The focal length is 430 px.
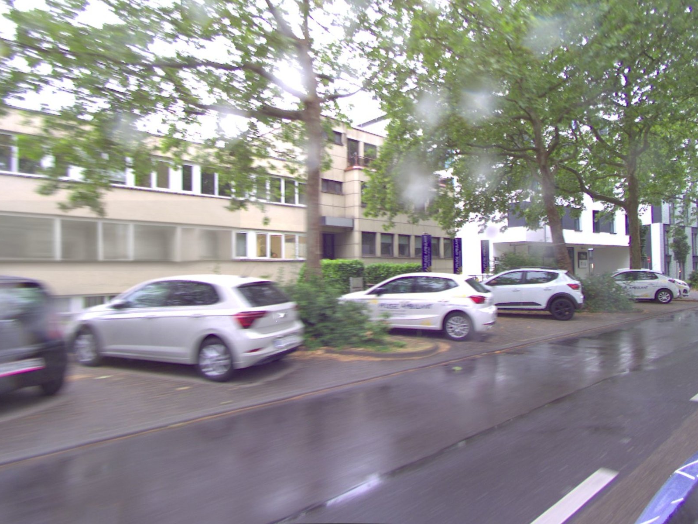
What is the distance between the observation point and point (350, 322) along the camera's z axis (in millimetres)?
8573

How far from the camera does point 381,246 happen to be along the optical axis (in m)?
27.6

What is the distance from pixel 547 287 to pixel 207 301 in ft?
35.3

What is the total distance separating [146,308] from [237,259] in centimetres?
1422

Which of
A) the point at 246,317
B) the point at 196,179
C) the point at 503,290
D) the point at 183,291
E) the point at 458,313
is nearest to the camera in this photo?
the point at 246,317

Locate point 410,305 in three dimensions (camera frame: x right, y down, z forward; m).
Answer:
(1.39, 0.96, 9.94)

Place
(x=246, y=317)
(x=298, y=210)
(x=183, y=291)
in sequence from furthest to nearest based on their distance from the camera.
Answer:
(x=298, y=210) → (x=183, y=291) → (x=246, y=317)

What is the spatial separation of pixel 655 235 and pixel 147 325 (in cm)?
5877

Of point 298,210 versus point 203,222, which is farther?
point 298,210

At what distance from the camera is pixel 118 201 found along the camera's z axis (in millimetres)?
17122

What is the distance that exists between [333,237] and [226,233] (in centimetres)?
732

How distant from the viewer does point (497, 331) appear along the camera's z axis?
35.3 feet

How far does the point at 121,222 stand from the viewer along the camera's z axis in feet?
56.6

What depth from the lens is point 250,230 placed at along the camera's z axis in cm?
2120

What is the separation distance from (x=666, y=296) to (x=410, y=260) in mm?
13296

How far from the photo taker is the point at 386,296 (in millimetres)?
10182

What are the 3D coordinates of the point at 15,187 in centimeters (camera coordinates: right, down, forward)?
(-1162, -251, 1486)

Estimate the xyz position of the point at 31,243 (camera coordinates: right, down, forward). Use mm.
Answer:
(-14910, -839, 20038)

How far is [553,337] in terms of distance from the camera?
33.0 feet

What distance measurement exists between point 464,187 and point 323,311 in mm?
12921

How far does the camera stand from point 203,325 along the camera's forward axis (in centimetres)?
610

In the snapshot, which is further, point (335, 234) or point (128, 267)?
point (335, 234)

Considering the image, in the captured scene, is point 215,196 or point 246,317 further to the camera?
point 215,196
